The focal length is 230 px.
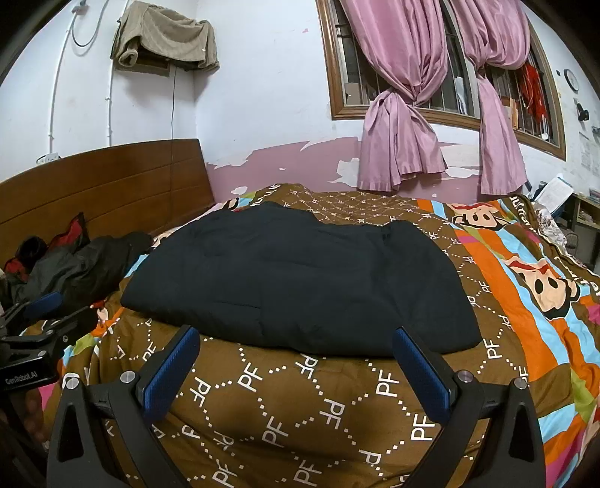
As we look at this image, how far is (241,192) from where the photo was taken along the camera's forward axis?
56.78 inches

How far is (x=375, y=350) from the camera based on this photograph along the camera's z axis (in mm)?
232

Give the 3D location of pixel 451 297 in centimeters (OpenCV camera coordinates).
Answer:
(19.1, 4.5, 23.4)

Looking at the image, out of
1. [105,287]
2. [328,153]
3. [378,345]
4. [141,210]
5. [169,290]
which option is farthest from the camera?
[328,153]

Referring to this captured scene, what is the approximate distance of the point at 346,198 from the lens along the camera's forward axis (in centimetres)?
107.6

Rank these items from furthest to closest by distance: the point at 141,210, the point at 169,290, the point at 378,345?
1. the point at 141,210
2. the point at 169,290
3. the point at 378,345

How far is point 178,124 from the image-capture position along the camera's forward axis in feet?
3.656

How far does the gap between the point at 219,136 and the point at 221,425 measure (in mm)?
1539

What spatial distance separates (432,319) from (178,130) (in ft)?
5.048

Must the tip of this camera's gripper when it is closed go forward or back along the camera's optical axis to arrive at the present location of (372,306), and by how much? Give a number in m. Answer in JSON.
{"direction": "forward", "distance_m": 0.107}

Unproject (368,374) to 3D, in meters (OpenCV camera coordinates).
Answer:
(0.087, 0.136, 0.242)

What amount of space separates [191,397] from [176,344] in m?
0.209

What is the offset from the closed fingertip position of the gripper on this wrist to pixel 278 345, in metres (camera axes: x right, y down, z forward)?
(-0.022, 0.065, 0.134)

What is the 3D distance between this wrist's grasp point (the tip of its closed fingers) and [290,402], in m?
0.155

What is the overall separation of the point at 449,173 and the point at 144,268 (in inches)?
55.36

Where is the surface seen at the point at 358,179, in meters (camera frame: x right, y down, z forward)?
(0.346, -0.449, 1.181)

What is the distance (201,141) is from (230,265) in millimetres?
1451

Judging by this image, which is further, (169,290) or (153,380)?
(169,290)

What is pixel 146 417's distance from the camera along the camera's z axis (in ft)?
0.166

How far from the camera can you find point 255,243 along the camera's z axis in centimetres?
31.0

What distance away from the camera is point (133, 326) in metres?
0.321

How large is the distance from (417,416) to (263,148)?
1.424 meters

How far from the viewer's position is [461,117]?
2.780 ft

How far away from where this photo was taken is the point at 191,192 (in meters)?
1.232

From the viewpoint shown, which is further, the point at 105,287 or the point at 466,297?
the point at 105,287

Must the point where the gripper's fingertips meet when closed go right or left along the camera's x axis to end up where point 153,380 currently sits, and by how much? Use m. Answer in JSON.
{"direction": "left", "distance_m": 0.053}

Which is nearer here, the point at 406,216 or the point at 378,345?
the point at 378,345
